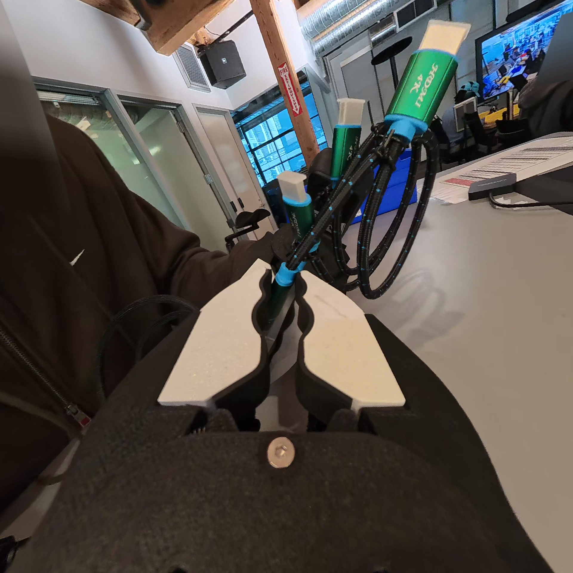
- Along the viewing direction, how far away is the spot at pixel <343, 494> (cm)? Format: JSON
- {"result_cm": 4.4}
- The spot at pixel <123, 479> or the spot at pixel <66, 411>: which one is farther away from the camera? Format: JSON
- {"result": "spot at pixel <66, 411>"}
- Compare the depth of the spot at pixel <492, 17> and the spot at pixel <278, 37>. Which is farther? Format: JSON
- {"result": "spot at pixel <492, 17>"}
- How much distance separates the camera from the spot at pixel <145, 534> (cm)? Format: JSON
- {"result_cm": 4.0}
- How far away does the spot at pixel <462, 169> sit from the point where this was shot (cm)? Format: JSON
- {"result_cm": 58.4}
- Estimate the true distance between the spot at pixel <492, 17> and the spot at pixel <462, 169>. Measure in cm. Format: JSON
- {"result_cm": 683.8}
